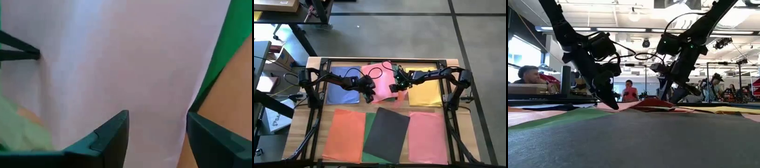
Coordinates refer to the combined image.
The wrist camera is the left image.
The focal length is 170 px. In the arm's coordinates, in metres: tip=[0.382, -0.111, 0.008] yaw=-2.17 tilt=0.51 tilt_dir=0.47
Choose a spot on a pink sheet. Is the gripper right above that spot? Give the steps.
Pink sheet: at (133, 63)
Spot straight below the gripper: (167, 112)
Gap right in the picture ≈ -0.028 m
Gap up in the picture ≈ 0.035 m
Picture right, in the arm's axes = (cos(yaw), sin(yaw)) = (cos(-2.17), sin(-2.17)) = (-0.564, -0.826)
Picture up, in the arm's axes = (-sin(yaw), cos(yaw)) = (0.826, -0.564)
Move = gap right × picture right + gap up × picture up = -0.028 × (-0.564, -0.826) + 0.035 × (0.826, -0.564) = (0.045, 0.003) m
New position = tip + move = (0.382, -0.111) + (0.045, 0.003) = (0.427, -0.108) m
Distance to move = √(0.045² + 0.003²) = 0.045 m
Lined up (within 0.02 m)? 0.045 ≥ 0.02, so no
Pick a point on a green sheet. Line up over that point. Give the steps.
Green sheet: at (246, 21)
Spot straight below the gripper: (167, 112)
Gap right in the picture ≈ 0.046 m
Gap up in the picture ≈ 0.060 m
Picture right, in the arm's axes = (cos(yaw), sin(yaw)) = (cos(-2.17), sin(-2.17)) = (-0.564, -0.826)
Picture up, in the arm's axes = (-sin(yaw), cos(yaw)) = (0.826, -0.564)
Move = gap right × picture right + gap up × picture up = 0.046 × (-0.564, -0.826) + 0.060 × (0.826, -0.564) = (0.024, -0.072) m
New position = tip + move = (0.382, -0.111) + (0.024, -0.072) = (0.406, -0.183) m
Distance to move = √(0.024² + (-0.072)²) = 0.076 m
Lined up before moving (within 0.02 m)? 0.076 ≥ 0.02, so no
